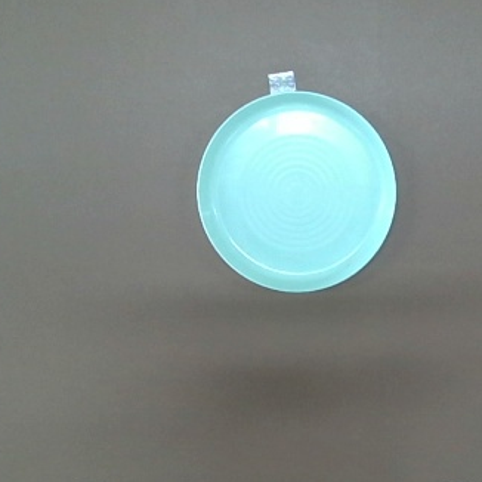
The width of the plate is 186 millimetres.
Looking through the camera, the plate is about 545 millimetres away.
